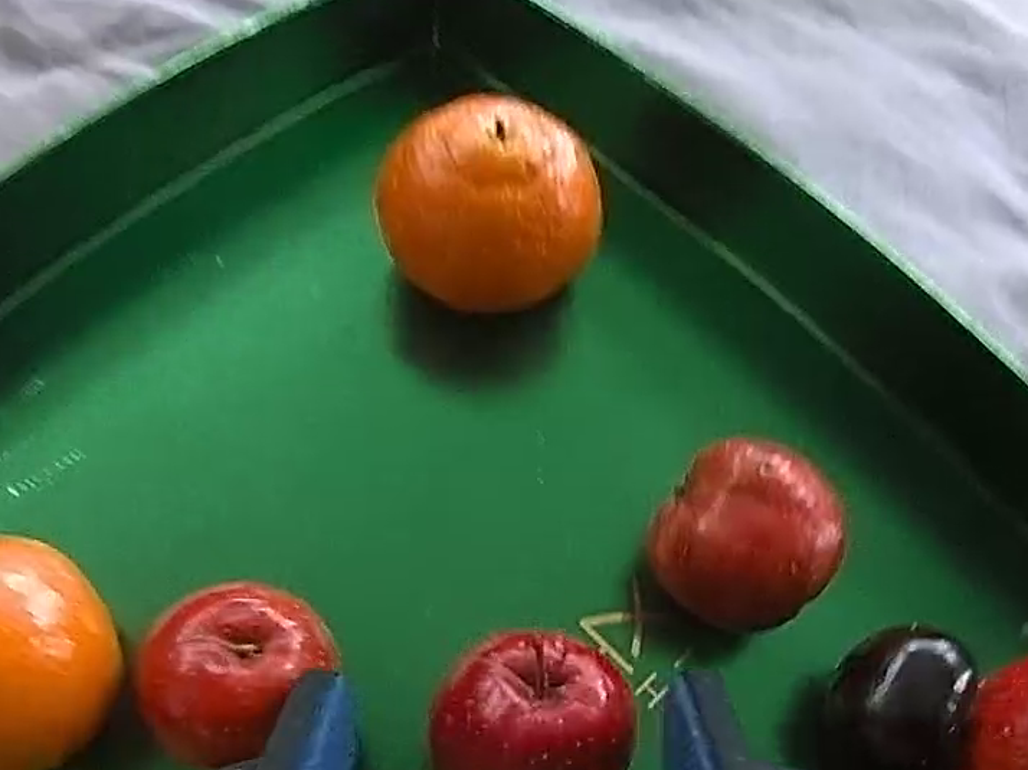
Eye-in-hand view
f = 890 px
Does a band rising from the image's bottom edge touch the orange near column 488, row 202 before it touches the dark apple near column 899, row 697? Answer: No
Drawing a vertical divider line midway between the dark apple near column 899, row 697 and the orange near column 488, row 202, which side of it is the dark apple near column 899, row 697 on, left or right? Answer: Right
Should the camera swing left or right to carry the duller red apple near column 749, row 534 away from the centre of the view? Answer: Left
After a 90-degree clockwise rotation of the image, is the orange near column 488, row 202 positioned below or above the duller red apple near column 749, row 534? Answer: Above
